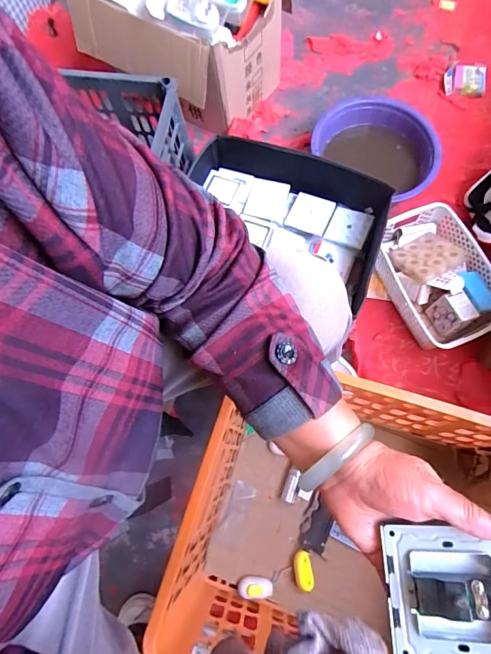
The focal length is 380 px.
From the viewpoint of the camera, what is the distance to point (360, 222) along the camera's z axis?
808mm

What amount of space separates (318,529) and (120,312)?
2.082 ft

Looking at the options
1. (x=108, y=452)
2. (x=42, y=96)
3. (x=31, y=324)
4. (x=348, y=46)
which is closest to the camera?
(x=42, y=96)

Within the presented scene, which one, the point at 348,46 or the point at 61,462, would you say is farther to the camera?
the point at 348,46

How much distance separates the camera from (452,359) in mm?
796

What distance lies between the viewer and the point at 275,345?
0.303 m

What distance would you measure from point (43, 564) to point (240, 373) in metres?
0.183

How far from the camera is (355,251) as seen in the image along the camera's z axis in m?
0.795

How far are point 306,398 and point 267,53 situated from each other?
3.289 ft

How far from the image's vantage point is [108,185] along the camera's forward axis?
0.217 meters

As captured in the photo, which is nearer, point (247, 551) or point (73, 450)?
point (73, 450)

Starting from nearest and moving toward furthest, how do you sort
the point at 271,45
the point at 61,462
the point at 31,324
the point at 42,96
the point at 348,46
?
the point at 42,96, the point at 31,324, the point at 61,462, the point at 271,45, the point at 348,46

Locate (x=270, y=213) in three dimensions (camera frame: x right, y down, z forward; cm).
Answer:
(6.2, -26.6, 89.3)

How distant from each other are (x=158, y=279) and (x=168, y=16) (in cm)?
82.7

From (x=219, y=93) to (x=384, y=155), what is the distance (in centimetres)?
42.5

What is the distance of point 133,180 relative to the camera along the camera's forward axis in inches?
9.18

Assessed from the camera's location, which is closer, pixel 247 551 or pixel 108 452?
pixel 108 452

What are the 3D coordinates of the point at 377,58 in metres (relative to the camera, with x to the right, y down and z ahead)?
(0.390, -0.787, 1.089)

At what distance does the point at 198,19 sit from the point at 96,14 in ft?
0.873

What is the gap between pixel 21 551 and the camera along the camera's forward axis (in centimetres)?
24.3

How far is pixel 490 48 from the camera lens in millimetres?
1069

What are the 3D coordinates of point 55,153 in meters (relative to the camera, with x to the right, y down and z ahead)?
(-0.084, -0.078, 0.175)

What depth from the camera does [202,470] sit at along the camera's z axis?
1.678ft
